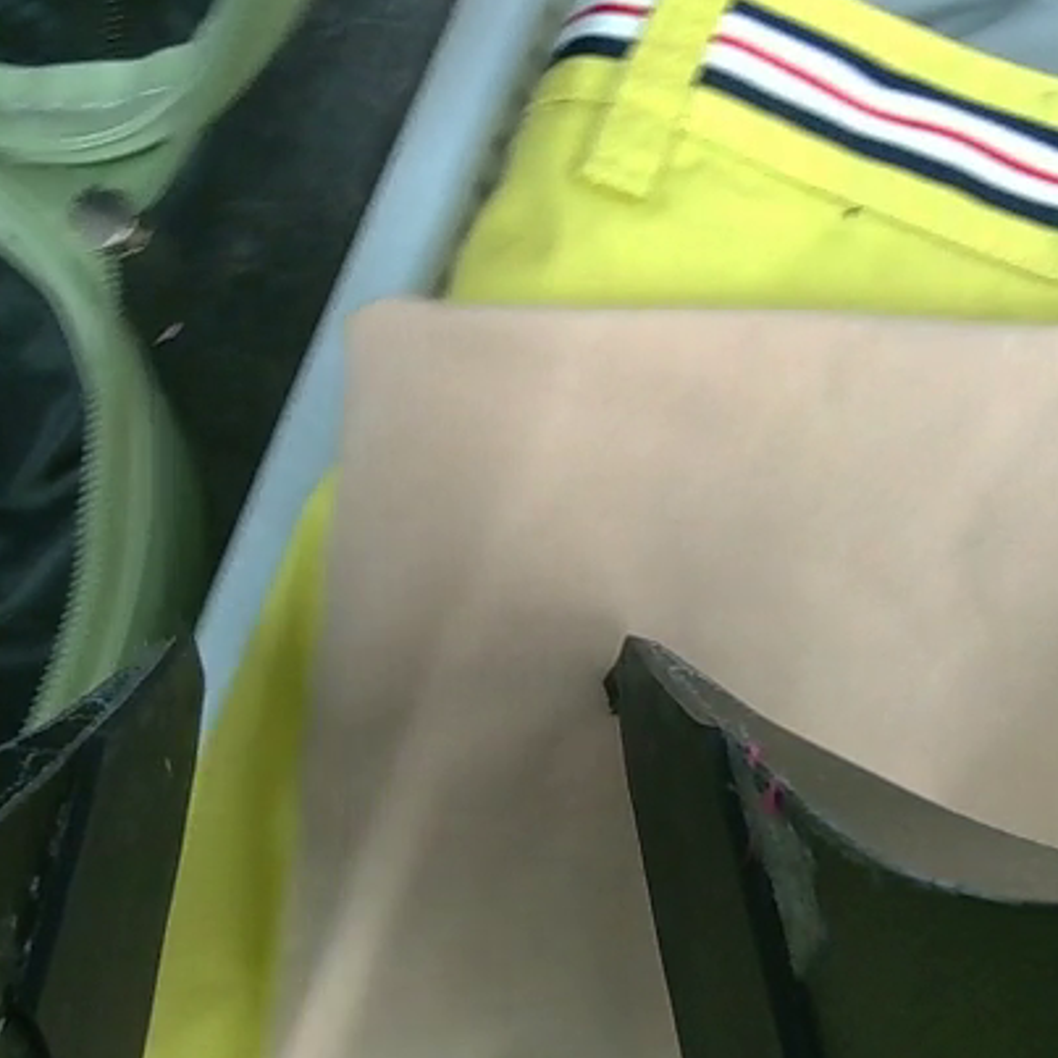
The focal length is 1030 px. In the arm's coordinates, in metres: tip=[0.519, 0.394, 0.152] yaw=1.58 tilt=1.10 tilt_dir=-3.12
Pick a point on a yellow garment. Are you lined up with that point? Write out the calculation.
Yellow garment: at (849, 182)
Going straight down, the gripper lands at: (409, 665)
Gap right in the picture ≈ 0.074 m
Gap up in the picture ≈ 0.081 m
Picture right, in the arm's axes = (cos(yaw), sin(yaw)) = (cos(1.58), sin(1.58)) = (-0.009, 1.000)
Picture up, in the arm's axes = (-sin(yaw), cos(yaw)) = (-1.000, -0.009)
Move = gap right × picture right + gap up × picture up = 0.074 × (-0.009, 1.000) + 0.081 × (-1.000, -0.009) = (-0.082, 0.073) m
New position = tip + move = (0.519, 0.394) + (-0.082, 0.073) = (0.437, 0.467) m
Distance to move = √((-0.082)² + 0.073²) = 0.110 m
Lined up (within 0.02 m)? 0.110 ≥ 0.02, so no
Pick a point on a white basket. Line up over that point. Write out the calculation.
White basket: at (376, 232)
Going straight down, the gripper lands at: (409, 665)
Gap right in the picture ≈ -0.006 m
Gap up in the picture ≈ 0.080 m
Picture right, in the arm's axes = (cos(yaw), sin(yaw)) = (cos(1.58), sin(1.58)) = (-0.009, 1.000)
Picture up, in the arm's axes = (-sin(yaw), cos(yaw)) = (-1.000, -0.009)
Move = gap right × picture right + gap up × picture up = -0.006 × (-0.009, 1.000) + 0.080 × (-1.000, -0.009) = (-0.080, -0.007) m
New position = tip + move = (0.519, 0.394) + (-0.080, -0.007) = (0.439, 0.387) m
Distance to move = √((-0.080)² + (-0.007)²) = 0.080 m
Already lined up (within 0.02 m)? 0.080 ≥ 0.02, so no
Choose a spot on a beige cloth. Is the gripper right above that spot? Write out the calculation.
Beige cloth: at (770, 521)
Going straight down, the gripper lands at: (409, 665)
Gap right in the picture ≈ 0.054 m
Gap up in the picture ≈ 0.022 m
Picture right, in the arm's axes = (cos(yaw), sin(yaw)) = (cos(1.58), sin(1.58)) = (-0.009, 1.000)
Picture up, in the arm's axes = (-sin(yaw), cos(yaw)) = (-1.000, -0.009)
Move = gap right × picture right + gap up × picture up = 0.054 × (-0.009, 1.000) + 0.022 × (-1.000, -0.009) = (-0.022, 0.054) m
New position = tip + move = (0.519, 0.394) + (-0.022, 0.054) = (0.497, 0.448) m
Distance to move = √((-0.022)² + 0.054²) = 0.058 m
Lined up (within 0.02 m)? 0.058 ≥ 0.02, so no
